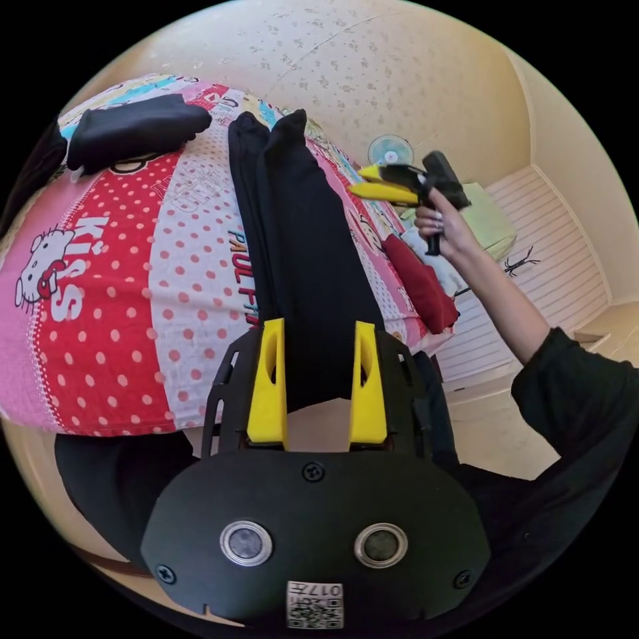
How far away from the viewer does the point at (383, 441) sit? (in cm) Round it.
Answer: About 6 centimeters.
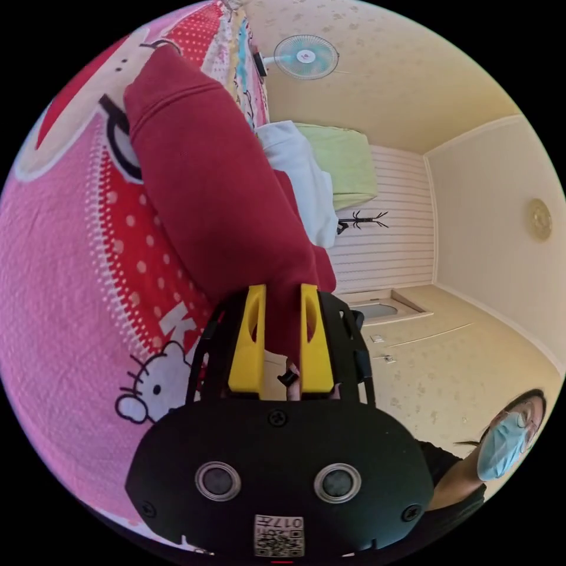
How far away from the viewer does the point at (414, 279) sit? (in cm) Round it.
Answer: About 217 centimeters.
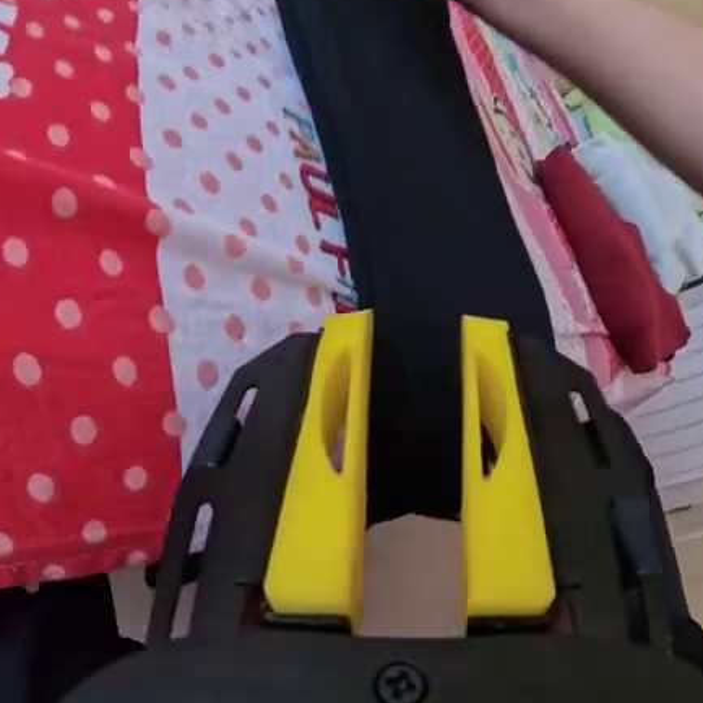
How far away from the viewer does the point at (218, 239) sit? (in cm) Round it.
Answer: About 18 centimeters.
